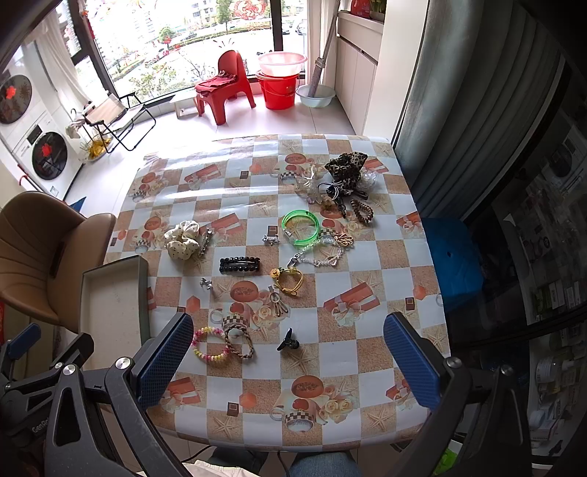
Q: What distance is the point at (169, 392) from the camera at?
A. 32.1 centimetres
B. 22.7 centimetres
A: A
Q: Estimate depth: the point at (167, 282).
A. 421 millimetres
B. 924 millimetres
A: A
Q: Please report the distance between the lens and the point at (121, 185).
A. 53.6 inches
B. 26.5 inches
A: A
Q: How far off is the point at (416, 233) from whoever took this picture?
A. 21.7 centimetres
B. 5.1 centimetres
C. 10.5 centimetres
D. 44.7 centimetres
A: D
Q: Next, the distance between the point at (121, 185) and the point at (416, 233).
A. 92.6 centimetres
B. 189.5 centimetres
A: B
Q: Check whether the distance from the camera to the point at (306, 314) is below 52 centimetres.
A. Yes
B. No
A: A
